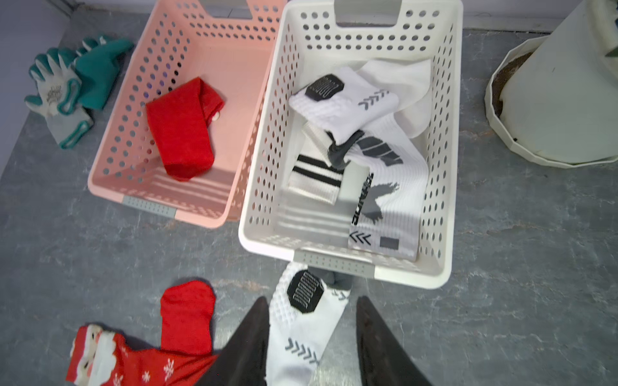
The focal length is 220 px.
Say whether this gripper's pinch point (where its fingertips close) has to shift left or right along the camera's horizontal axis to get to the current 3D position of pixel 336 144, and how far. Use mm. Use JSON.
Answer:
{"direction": "right", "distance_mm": 30}

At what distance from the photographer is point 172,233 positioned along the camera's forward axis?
0.34m

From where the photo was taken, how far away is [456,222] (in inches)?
10.80

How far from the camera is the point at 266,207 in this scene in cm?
28.2

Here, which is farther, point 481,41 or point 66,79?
point 66,79

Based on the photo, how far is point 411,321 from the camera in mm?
263

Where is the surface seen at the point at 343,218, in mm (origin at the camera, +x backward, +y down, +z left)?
(-298, 40, -46)

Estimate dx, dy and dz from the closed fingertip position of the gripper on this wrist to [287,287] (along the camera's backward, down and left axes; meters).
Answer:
(-0.191, 0.072, 0.031)

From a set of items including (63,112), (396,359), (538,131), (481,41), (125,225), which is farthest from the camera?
(63,112)

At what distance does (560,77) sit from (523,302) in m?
0.22

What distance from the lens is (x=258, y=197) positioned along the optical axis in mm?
257

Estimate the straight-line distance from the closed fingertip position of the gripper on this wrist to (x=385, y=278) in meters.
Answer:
0.13

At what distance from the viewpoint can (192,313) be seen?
12.07 inches

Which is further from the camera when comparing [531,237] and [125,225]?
[125,225]

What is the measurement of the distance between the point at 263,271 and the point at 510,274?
305 mm

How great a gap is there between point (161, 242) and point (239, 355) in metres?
0.35

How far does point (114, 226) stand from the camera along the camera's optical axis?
0.36m

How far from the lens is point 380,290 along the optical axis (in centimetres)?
27.6

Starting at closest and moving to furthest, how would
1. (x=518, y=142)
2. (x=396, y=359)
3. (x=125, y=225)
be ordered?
(x=396, y=359) < (x=518, y=142) < (x=125, y=225)

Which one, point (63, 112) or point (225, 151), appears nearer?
point (225, 151)

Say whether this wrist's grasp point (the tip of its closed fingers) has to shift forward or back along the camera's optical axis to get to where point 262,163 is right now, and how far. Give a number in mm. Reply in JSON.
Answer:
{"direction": "forward", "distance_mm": 166}

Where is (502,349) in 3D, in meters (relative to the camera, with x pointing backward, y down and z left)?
(-0.242, 0.169, -0.214)

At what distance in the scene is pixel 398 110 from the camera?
0.28 m

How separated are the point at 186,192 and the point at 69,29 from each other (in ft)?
1.70

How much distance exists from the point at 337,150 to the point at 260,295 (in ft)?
0.70

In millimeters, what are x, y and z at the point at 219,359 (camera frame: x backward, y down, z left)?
(-62, 46, 26)

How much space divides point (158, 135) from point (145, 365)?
0.31 m
